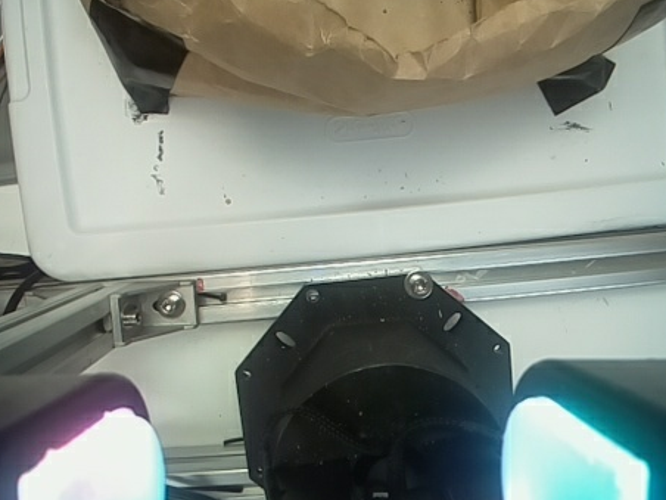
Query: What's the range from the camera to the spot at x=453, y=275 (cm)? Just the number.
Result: 28.4
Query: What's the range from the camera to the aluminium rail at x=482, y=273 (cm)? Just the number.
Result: 28.5
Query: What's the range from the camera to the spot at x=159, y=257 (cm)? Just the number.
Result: 27.6
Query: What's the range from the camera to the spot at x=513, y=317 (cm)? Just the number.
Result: 28.9
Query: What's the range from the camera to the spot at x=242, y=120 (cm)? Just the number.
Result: 27.3
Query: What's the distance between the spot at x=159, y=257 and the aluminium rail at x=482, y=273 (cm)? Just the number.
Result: 18.7
